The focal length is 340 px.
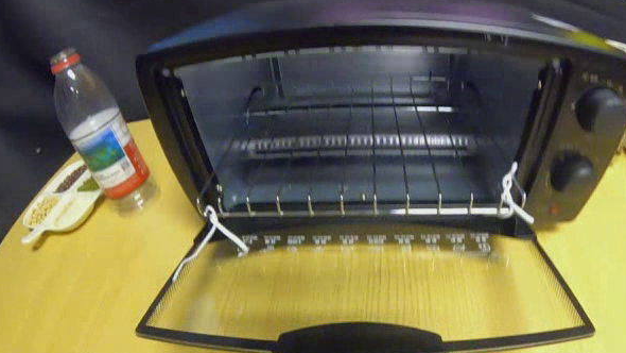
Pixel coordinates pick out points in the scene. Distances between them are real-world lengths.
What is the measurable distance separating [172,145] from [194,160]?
0.90 inches

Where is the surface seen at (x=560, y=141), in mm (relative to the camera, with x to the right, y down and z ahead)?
(169, -34, 192)

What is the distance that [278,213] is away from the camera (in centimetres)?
27.6

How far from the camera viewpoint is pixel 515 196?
0.24 m

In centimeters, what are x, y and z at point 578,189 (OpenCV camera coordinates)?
(20.9, 0.5, 21.2)

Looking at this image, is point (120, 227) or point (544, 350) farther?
point (120, 227)

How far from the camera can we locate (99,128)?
29.8 cm

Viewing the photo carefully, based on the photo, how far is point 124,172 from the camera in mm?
338

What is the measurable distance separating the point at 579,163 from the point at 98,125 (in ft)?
1.41

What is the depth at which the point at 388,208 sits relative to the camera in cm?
26.2

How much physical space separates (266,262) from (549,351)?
23.8cm

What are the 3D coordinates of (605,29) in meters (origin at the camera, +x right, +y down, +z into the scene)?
(0.559, -0.388, 0.437)

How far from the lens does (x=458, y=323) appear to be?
0.655 ft

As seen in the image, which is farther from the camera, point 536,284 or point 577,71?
point 536,284

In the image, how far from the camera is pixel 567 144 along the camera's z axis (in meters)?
0.19

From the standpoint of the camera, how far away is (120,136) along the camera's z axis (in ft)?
1.06

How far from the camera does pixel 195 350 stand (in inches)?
8.27

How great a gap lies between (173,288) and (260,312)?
8.7cm

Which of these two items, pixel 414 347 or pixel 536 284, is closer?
pixel 414 347

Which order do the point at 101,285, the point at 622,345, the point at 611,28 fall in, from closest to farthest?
the point at 622,345, the point at 101,285, the point at 611,28

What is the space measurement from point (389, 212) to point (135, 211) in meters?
0.29

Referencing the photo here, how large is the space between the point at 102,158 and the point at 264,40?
0.25m

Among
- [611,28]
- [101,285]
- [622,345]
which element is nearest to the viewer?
[622,345]
